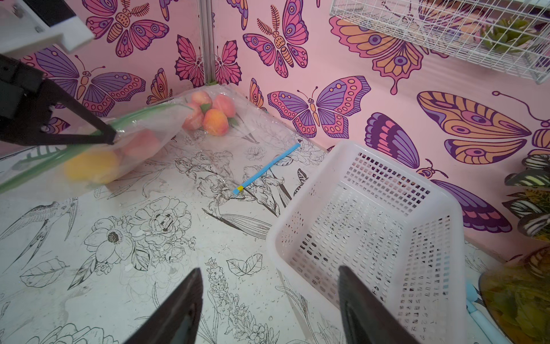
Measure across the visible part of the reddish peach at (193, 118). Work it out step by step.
Real size ≈ 6.9 cm
Edges: (191, 130), (196, 104)
Size in the image = sqrt((196 - 191)^2 + (130 - 104)^2) = 26 px
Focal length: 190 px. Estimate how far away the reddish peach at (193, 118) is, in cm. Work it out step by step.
Depth = focal length * real size / size in the image = 190 * 6.9 / 26 = 50.4 cm
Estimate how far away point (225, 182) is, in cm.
46.8
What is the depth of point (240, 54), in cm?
68.1
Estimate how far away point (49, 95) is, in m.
0.19
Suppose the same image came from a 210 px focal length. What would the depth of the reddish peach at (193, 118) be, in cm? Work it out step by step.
Depth = focal length * real size / size in the image = 210 * 6.9 / 26 = 55.7 cm
